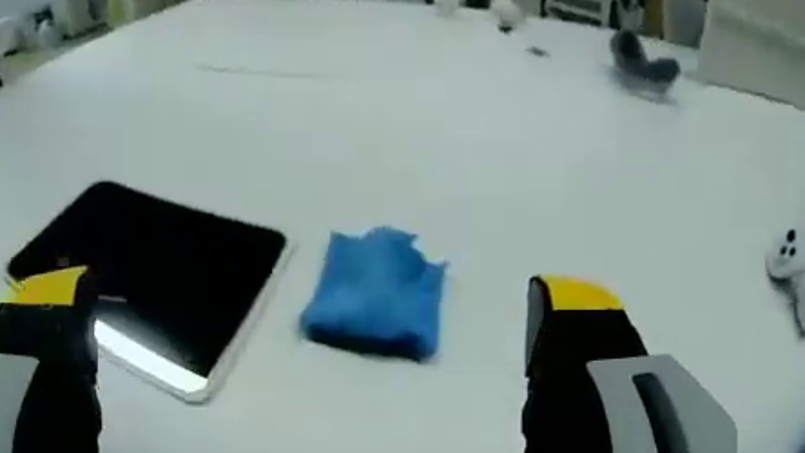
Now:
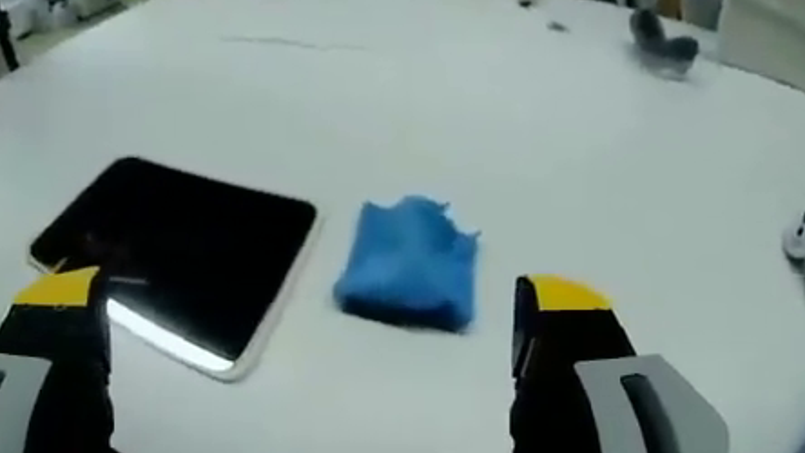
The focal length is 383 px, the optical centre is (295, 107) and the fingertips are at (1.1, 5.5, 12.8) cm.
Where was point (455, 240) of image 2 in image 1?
[424, 270]
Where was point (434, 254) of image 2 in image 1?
[402, 285]
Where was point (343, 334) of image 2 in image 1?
[308, 362]
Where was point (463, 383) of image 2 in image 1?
[429, 410]
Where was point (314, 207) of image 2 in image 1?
[284, 236]
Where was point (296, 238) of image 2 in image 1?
[265, 265]
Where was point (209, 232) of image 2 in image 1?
[180, 258]
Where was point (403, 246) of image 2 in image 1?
[371, 276]
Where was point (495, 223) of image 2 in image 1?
[467, 252]
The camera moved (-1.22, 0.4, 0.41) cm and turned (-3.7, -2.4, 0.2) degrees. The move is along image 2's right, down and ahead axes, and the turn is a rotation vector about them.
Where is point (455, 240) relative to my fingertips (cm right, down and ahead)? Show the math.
In image 1: (424, 270)
Lens distortion: too large to triangulate
Depth: about 24.8 cm
Right of the camera: about 11.6 cm
Down from the camera: about 9.6 cm
From the fingertips = (right, down, depth) - fingertips = (11.6, 9.6, 24.8) - (1.1, 5.5, 12.8) = (10.5, 4.1, 12.0) cm
Would the fingertips close on that exact spot? no
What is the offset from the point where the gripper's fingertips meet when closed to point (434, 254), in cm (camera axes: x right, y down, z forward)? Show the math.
In image 1: (402, 285)
Lens distortion: too large to triangulate
Depth: about 23.0 cm
Right of the camera: about 9.2 cm
Down from the camera: about 9.8 cm
From the fingertips = (right, down, depth) - fingertips = (9.2, 9.8, 23.0) - (1.1, 5.5, 12.8) = (8.1, 4.3, 10.2) cm
Would the fingertips close on that exact spot? no
